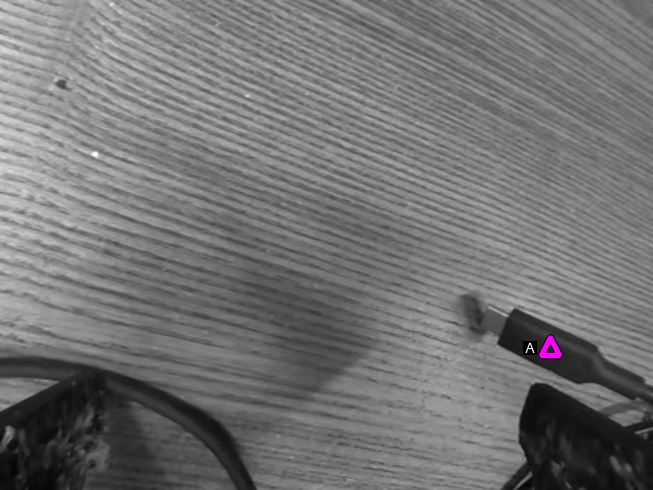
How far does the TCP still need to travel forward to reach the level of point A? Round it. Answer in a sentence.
Point A lies ahead of the gripper tips, along the gripper axis, by 2 cm.
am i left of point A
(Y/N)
Y.
